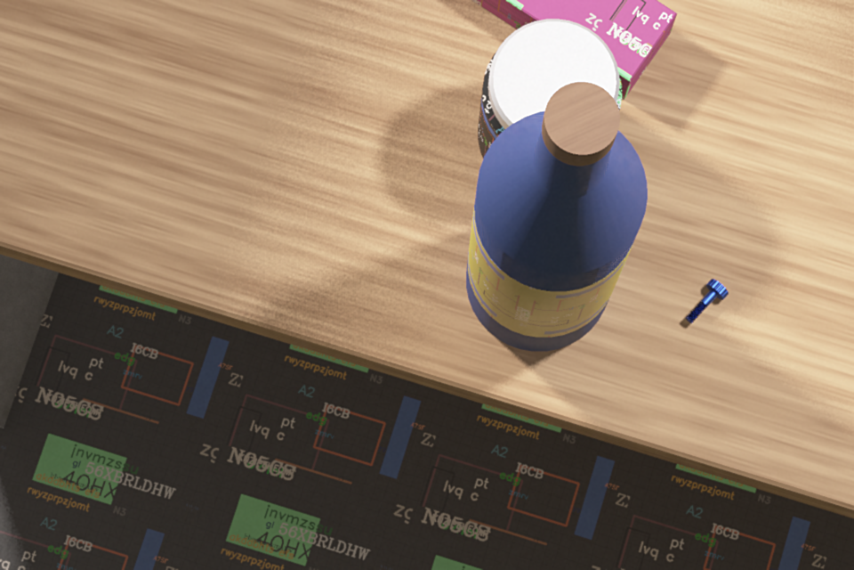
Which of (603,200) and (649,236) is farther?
(649,236)

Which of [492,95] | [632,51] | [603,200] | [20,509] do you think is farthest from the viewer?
[20,509]

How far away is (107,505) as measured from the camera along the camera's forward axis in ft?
6.767

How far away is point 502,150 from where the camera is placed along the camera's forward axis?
0.989 m

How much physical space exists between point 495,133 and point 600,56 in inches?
2.52

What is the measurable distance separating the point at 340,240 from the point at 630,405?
175 mm

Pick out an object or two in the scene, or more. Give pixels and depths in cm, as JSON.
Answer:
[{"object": "bottle", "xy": [554, 220], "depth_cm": 96.4}]

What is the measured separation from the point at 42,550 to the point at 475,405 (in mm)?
416

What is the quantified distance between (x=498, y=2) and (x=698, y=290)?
0.185 metres

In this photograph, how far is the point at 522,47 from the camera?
1.106 metres

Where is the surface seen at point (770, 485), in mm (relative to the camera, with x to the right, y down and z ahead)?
(178, 104, 1170)

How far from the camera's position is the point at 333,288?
3.883ft

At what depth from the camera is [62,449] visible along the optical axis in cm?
207.3

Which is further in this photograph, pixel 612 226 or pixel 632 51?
pixel 632 51

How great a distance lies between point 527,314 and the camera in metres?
1.090

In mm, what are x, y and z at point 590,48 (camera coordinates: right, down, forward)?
(80, -116, 1106)

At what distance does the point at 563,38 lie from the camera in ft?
3.633

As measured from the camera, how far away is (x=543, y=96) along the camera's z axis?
1101 mm
